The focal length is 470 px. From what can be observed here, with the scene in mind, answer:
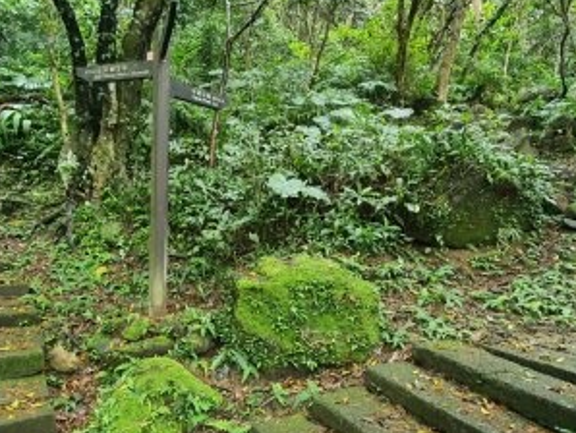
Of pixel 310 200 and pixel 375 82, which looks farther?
pixel 375 82

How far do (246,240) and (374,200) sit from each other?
4.51 ft

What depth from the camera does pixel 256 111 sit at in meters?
7.25

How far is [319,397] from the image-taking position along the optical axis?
3.16 metres

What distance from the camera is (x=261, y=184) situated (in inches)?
196

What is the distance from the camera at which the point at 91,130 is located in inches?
253

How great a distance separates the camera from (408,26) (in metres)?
8.79

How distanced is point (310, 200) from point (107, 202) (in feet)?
9.13

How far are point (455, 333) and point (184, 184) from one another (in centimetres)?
333

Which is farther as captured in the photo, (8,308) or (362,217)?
(362,217)

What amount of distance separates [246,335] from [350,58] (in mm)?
8700

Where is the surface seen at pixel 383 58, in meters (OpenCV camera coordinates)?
(2.05, -3.51, 10.48)

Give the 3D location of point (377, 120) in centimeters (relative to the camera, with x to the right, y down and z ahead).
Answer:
(111, -124, 610)

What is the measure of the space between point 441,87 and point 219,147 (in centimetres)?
594

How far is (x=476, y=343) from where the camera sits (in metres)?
3.54

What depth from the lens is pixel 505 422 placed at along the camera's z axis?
256 centimetres

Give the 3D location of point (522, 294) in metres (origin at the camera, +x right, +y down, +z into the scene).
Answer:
(1.97, 0.65, 4.24)

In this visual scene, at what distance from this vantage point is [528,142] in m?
8.67

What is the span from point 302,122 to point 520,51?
10661 mm

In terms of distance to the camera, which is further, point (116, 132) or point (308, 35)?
point (308, 35)

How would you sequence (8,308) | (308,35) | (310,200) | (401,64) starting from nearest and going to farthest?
(8,308), (310,200), (401,64), (308,35)

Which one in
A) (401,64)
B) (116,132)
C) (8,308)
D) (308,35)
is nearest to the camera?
(8,308)

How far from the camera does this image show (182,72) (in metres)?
9.33
